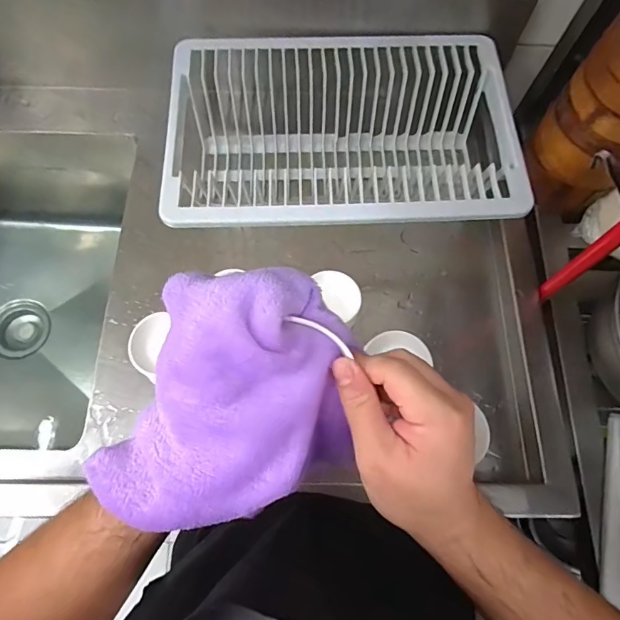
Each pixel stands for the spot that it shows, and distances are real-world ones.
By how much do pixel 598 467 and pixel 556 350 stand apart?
6.15 inches

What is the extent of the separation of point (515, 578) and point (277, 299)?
0.22 metres

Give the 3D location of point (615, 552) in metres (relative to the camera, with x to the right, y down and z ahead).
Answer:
(0.365, 0.290, 0.524)

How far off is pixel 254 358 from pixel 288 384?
1.01 inches

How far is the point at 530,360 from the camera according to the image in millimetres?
583

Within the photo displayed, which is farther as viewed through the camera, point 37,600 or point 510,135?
point 510,135

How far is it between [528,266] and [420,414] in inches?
18.39

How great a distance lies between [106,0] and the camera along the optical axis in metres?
0.72

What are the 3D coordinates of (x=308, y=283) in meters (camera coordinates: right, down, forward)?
(-0.001, -0.018, 0.294)

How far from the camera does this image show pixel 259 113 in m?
0.69

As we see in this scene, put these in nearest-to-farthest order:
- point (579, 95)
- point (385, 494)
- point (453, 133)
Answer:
point (385, 494)
point (579, 95)
point (453, 133)

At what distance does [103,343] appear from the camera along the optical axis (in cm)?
61.2

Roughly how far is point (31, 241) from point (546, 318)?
102.1cm

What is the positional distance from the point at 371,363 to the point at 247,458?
0.10m

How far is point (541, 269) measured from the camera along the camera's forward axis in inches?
25.05

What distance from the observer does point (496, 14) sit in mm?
653

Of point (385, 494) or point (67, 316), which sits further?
point (67, 316)

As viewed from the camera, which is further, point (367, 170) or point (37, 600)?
point (367, 170)

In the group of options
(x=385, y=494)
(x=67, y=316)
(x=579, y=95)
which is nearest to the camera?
(x=385, y=494)

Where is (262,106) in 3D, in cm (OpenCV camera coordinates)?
(-7.4, -31.8, 68.4)

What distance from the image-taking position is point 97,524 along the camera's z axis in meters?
0.29

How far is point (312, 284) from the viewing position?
0.30m

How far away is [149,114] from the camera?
0.78 meters
